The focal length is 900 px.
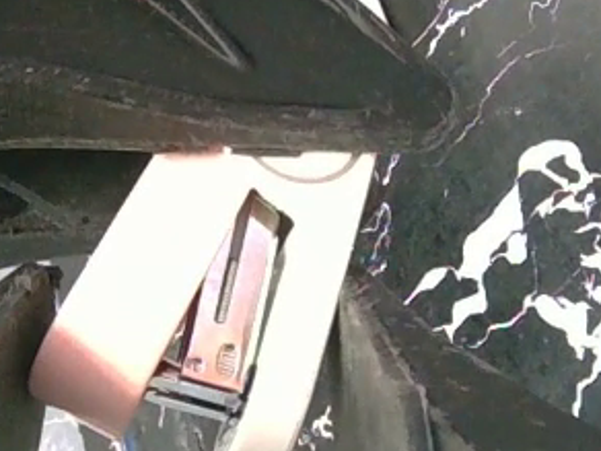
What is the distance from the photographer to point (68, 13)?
12.7cm

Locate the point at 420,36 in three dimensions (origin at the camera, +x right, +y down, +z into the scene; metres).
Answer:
(0.036, -0.058, 0.273)

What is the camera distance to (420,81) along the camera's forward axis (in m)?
0.141

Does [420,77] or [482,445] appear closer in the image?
[482,445]

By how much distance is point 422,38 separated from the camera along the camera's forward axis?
27.3cm

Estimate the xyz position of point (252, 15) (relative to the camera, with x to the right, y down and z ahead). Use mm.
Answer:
(-8, -33, 137)

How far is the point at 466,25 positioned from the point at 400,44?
0.122 m

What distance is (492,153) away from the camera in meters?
0.247

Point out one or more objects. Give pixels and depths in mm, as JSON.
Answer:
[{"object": "stapler", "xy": [268, 293], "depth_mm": 134}]

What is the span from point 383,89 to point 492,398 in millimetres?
62

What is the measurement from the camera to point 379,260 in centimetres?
28.5

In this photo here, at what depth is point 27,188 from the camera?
0.511 ft

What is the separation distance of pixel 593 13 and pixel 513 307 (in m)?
0.077

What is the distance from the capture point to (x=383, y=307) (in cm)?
12.3

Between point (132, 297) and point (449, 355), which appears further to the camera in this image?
point (132, 297)

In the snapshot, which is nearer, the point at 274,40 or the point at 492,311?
the point at 274,40

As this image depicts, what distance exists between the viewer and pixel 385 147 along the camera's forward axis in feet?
0.457
